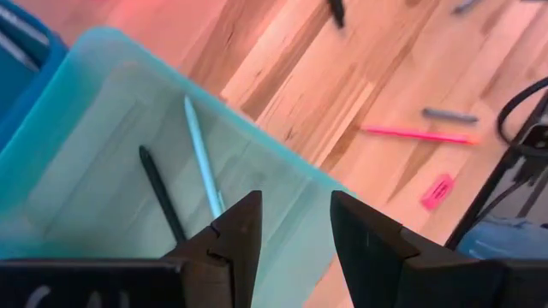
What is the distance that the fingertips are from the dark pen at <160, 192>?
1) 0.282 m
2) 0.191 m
2
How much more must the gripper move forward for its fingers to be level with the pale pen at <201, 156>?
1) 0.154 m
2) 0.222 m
1
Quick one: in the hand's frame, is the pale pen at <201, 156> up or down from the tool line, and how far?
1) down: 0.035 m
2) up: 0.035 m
1
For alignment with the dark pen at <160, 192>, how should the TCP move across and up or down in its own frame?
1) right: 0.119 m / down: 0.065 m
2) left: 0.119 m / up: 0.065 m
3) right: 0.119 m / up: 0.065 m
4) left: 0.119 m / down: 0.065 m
4
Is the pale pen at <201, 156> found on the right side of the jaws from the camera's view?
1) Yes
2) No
2
